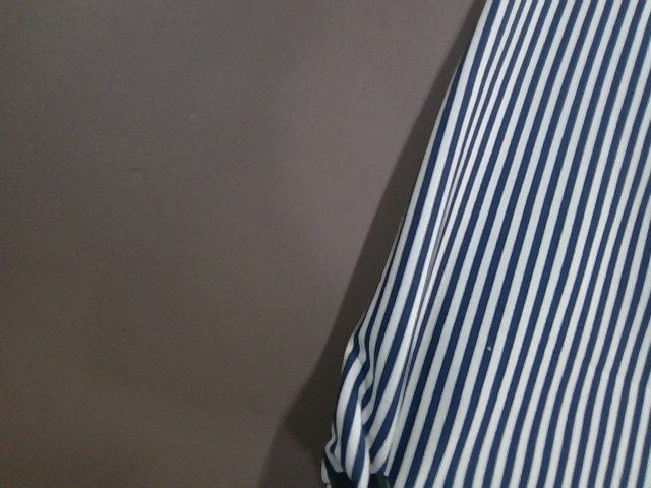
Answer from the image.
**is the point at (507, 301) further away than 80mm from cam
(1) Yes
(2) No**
1

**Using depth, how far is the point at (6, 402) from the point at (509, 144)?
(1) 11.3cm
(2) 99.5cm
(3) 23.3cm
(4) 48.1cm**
3

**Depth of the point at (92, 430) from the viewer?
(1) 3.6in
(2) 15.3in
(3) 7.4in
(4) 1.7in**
3

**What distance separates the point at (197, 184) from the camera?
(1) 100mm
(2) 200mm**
2

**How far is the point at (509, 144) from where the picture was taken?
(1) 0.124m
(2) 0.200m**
2

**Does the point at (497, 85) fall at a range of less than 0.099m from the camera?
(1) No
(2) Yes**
1

